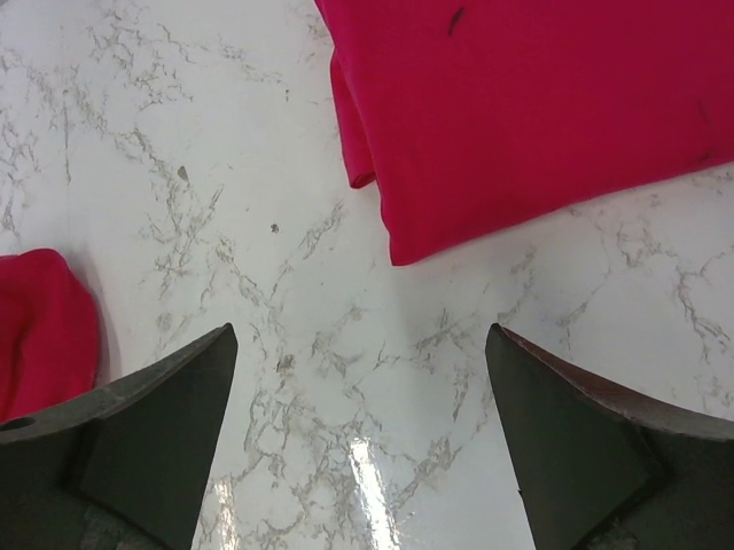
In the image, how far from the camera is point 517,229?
0.734 ft

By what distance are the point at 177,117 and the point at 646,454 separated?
35.5 centimetres

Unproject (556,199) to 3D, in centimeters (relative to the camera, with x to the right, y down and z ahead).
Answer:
(8.6, -3.4, 20.0)

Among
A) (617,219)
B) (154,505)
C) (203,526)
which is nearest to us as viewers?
(154,505)

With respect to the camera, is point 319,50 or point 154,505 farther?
point 319,50

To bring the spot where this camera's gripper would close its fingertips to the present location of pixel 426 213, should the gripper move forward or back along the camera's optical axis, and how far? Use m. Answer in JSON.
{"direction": "forward", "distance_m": 0.063}

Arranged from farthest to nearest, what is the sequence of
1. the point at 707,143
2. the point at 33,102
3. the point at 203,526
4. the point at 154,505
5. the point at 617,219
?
the point at 33,102 → the point at 203,526 → the point at 617,219 → the point at 707,143 → the point at 154,505

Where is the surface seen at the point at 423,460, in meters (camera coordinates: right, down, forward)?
(0.028, 0.088, 0.213)

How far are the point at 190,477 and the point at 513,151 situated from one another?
180 mm

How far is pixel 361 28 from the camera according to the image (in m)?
0.239

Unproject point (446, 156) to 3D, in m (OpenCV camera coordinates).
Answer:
(0.039, -0.057, 0.212)

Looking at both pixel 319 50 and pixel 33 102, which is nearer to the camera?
pixel 319 50

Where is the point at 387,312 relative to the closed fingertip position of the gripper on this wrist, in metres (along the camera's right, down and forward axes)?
(0.014, -0.002, 0.089)

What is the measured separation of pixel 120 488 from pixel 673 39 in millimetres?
251

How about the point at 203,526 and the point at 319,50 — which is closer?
the point at 203,526

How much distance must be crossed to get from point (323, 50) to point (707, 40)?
210 mm

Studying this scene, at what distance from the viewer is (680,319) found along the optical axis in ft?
0.624

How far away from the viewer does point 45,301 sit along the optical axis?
0.306m

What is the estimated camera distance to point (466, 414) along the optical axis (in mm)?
212

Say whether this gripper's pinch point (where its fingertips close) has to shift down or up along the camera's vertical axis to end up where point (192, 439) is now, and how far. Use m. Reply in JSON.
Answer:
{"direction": "down", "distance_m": 0.021}

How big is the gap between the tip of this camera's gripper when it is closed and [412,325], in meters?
0.087

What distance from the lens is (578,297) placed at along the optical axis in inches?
8.13

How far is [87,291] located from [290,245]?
6.55 inches

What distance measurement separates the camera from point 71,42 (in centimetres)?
41.0

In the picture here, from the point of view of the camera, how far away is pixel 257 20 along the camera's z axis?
12.93 inches

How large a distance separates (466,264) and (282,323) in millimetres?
109

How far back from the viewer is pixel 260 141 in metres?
0.298
